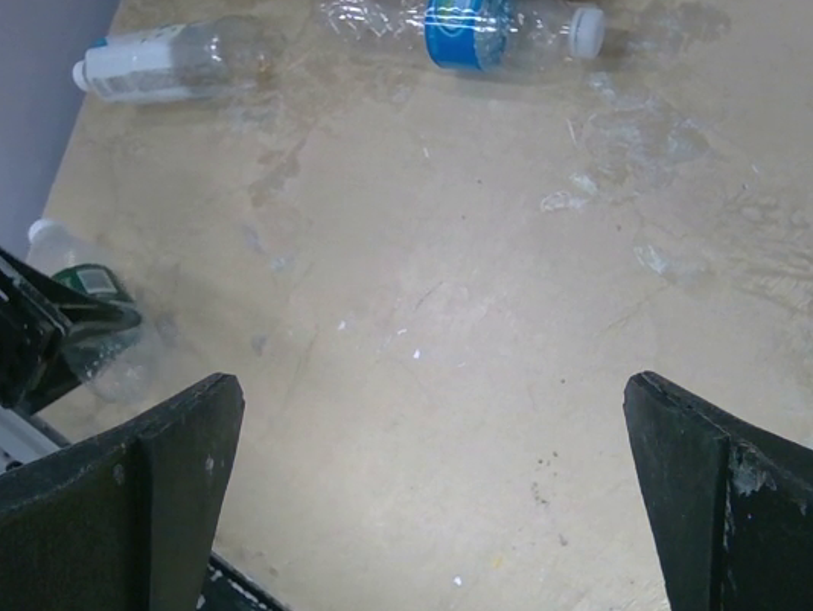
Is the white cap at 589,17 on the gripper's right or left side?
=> right
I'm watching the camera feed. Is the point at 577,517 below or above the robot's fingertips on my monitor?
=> below
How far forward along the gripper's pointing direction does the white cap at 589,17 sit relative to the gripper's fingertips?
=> 13.3in
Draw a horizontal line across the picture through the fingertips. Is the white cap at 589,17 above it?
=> yes
